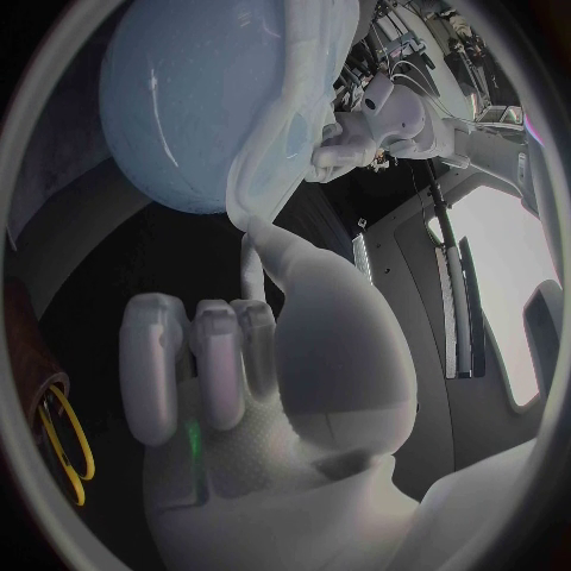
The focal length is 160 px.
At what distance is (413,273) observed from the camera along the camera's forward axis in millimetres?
1497
